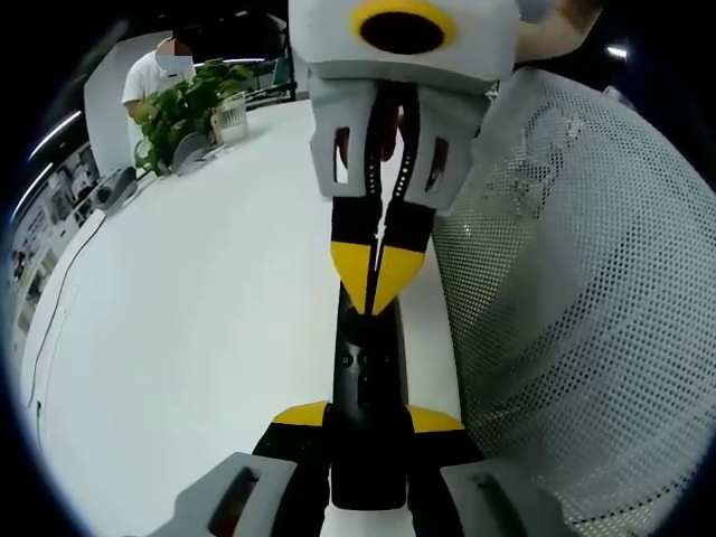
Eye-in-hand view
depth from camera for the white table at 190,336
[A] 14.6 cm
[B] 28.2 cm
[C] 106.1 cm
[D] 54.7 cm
A
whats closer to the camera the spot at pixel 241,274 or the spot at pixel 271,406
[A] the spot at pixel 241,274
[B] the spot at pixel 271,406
B
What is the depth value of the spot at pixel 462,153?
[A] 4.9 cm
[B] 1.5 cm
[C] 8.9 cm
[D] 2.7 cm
C
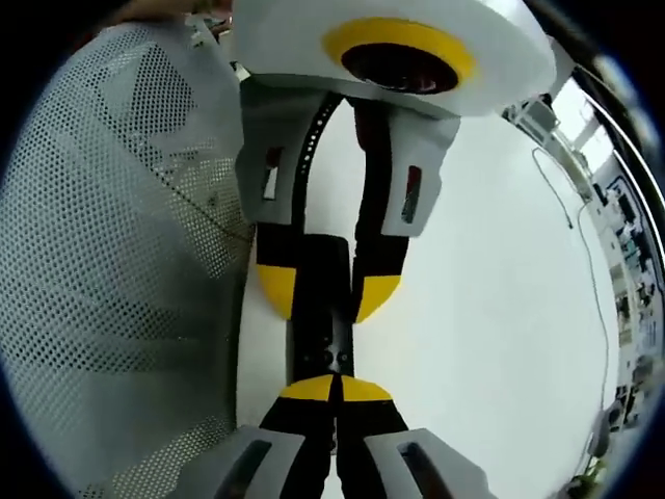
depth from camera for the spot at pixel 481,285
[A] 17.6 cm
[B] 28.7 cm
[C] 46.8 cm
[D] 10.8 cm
A
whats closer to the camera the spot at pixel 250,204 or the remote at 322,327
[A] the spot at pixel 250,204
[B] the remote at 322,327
A
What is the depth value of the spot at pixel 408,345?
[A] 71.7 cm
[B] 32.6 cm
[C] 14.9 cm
C
